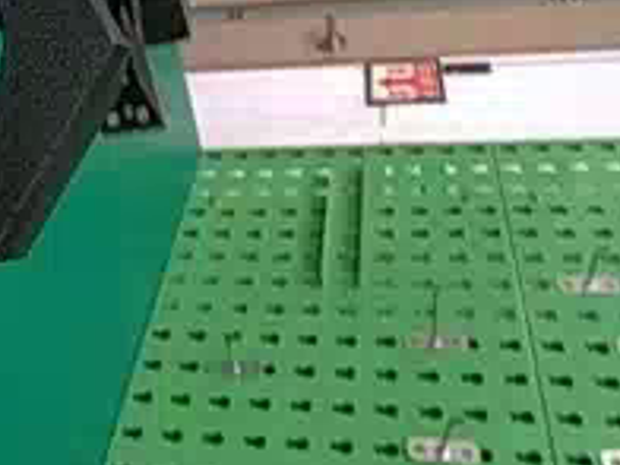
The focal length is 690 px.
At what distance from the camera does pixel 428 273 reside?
968 mm

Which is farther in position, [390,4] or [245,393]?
[390,4]

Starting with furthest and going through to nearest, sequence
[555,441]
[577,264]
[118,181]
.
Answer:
[577,264] → [118,181] → [555,441]

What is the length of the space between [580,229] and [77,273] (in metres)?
0.69

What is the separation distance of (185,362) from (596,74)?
3.770 feet

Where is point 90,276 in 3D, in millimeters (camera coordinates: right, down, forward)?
(-246, 49, 745)

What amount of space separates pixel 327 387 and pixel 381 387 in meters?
0.06

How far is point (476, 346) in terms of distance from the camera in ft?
2.87

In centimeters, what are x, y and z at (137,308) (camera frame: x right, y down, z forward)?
(-22.8, 10.0, 88.8)

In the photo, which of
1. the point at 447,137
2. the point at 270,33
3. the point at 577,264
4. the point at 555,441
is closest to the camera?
the point at 555,441

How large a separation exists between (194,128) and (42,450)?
655 millimetres

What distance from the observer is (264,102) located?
158.1 centimetres

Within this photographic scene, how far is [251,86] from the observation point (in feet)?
5.37

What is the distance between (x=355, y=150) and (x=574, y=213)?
360 mm

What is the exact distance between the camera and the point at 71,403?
70.1 centimetres

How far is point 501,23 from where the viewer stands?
1.76m

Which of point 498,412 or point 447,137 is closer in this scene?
point 498,412

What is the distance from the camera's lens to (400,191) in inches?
43.35

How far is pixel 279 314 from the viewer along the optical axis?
3.056 feet

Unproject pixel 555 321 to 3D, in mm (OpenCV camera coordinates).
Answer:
(303, 110, 894)

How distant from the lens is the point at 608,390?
0.82 metres

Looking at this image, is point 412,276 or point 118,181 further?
point 412,276

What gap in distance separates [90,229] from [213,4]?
1.44 m
